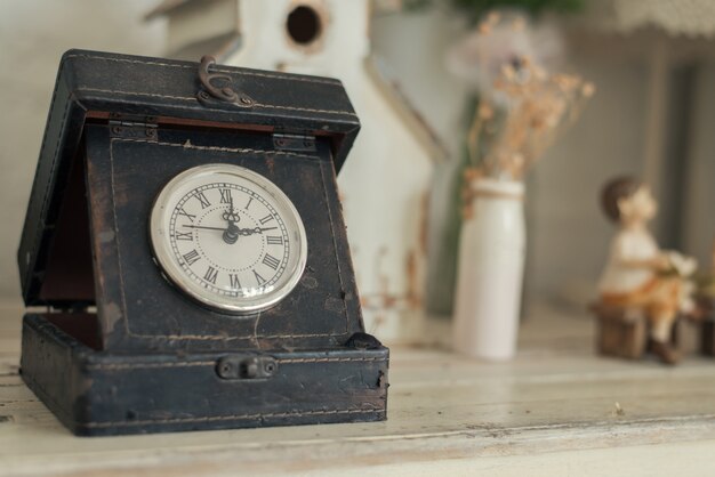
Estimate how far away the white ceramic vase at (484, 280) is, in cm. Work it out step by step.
Edges: (498, 178), (483, 358)
Real span ≈ 9.7 cm
Span in pixels = √((498 - 483)² + (358 - 178)²) = 181 px
Focal length ≈ 1480 px
Distance = focal length × real span / span in pixels = 1480 × 9.7 / 181 = 79.3 cm
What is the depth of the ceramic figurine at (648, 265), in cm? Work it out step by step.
Edges: (618, 177), (674, 364)
Real span ≈ 10.9 cm
Span in pixels = √((674 - 618)² + (364 - 177)²) = 195 px
Distance = focal length × real span / span in pixels = 1480 × 10.9 / 195 = 82.7 cm
